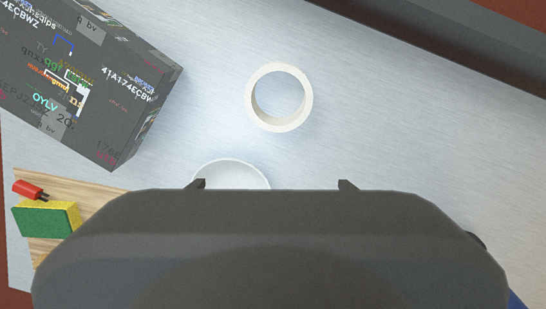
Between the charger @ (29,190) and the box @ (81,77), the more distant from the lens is the charger.
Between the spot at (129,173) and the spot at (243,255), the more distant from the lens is the spot at (129,173).
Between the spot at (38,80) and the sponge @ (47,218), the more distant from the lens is the sponge @ (47,218).
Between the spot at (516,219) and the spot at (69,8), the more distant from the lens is the spot at (516,219).
